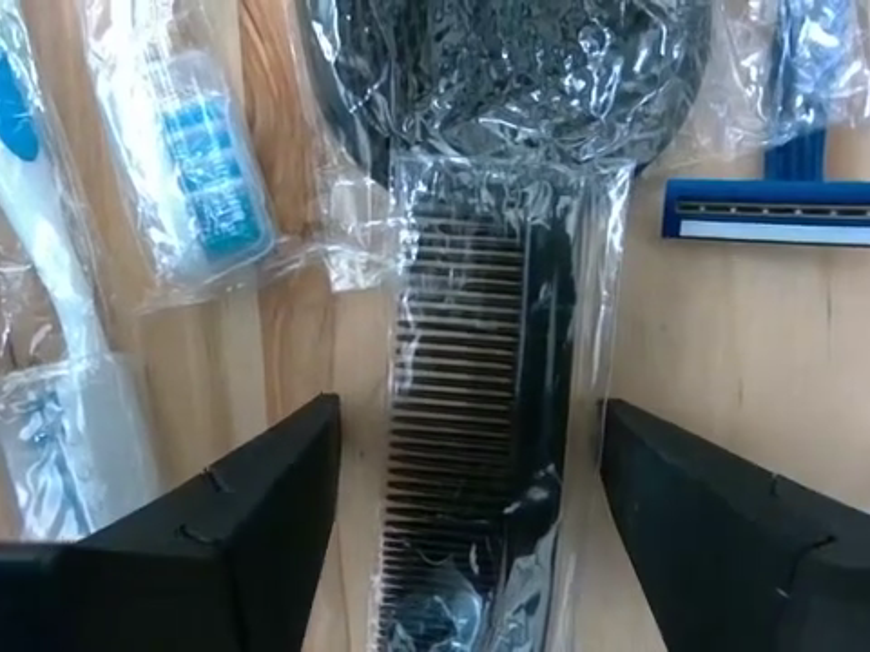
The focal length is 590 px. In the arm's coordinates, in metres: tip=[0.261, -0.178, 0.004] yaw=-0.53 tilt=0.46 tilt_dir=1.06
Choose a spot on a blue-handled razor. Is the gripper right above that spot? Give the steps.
Blue-handled razor: at (809, 201)
Where the gripper would land: (468, 433)
Error right in the picture ~ 0.055 m
Error up in the picture ~ 0.038 m
Picture right, in the arm's axes = (cos(yaw), sin(yaw)) = (cos(-0.53), sin(-0.53)) = (0.863, -0.506)
Picture up, in the arm's axes = (-sin(yaw), cos(yaw)) = (0.506, 0.863)
Move = error right * picture right + error up * picture up = 0.055 * (0.863, -0.506) + 0.038 * (0.506, 0.863) = (0.067, 0.005) m
Goal = tip + move = (0.261, -0.178) + (0.067, 0.005) = (0.328, -0.173) m
Distance to move = sqrt(0.067**2 + 0.005**2) = 0.067 m
Lined up (within 0.02 m)? 0.067 >= 0.02, so no
